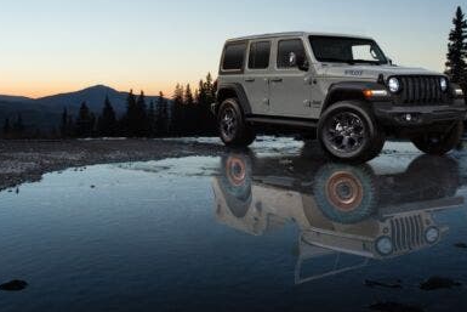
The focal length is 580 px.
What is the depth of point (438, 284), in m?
3.432
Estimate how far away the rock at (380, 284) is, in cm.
343.9
